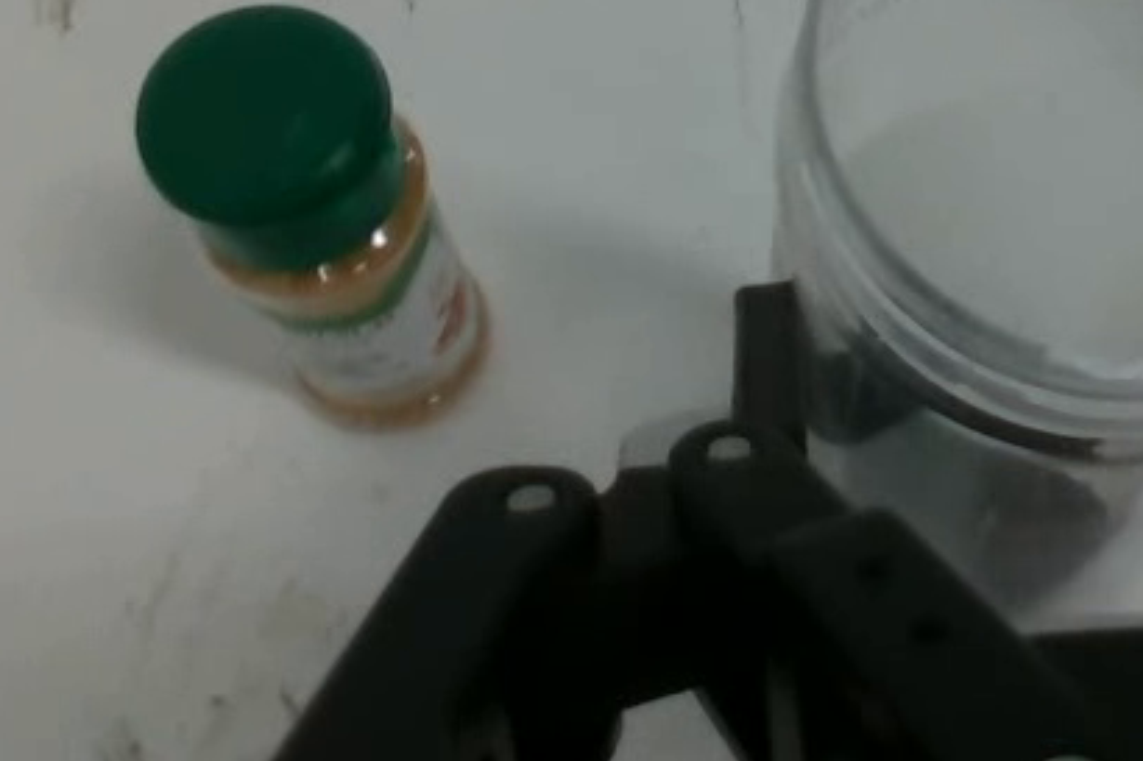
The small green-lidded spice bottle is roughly 0.035 metres across.
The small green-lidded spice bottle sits 0.247 metres from the camera.
